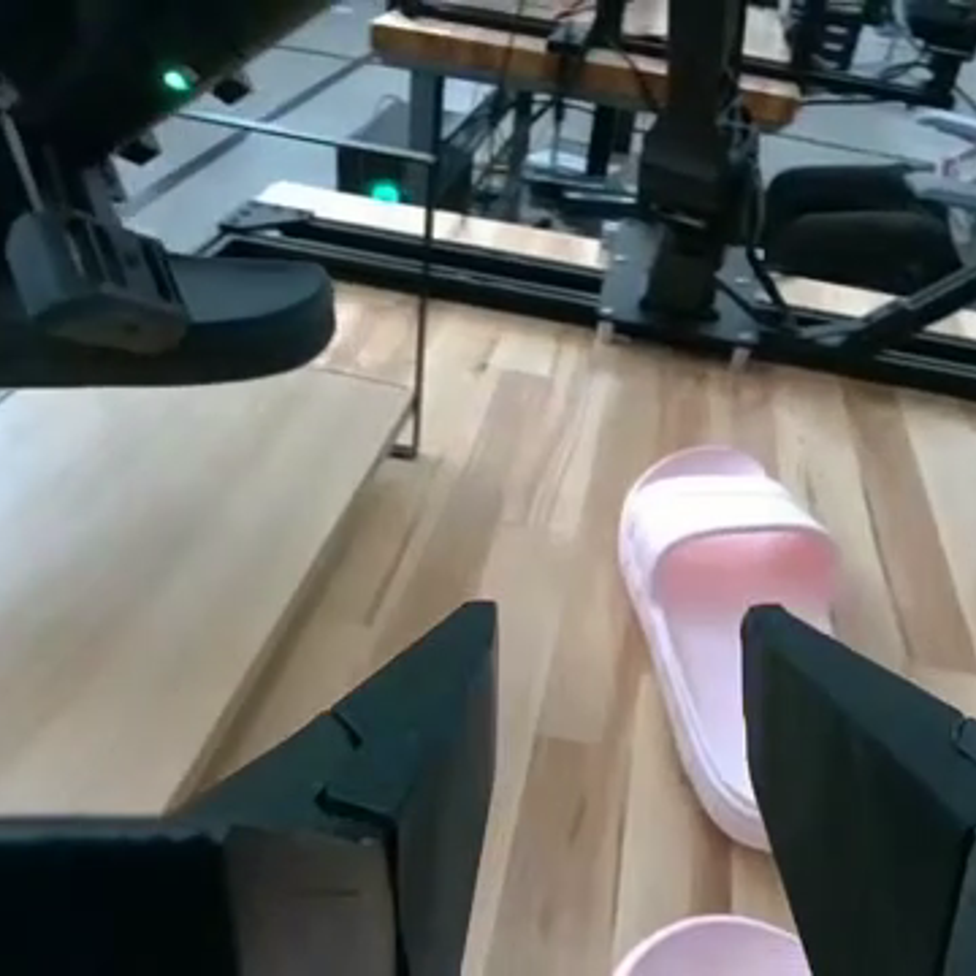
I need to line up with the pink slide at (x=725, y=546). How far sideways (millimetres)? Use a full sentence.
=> Relative to the jaws, the side-to-side position of the pink slide at (x=725, y=546) is 79 mm to the right.
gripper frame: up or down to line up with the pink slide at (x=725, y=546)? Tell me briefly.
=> It's down.
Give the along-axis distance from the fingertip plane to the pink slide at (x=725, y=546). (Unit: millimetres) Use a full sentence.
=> Counting only the direction the gripper points, the pink slide at (x=725, y=546) is ahead of the jaw tips by 330 mm.
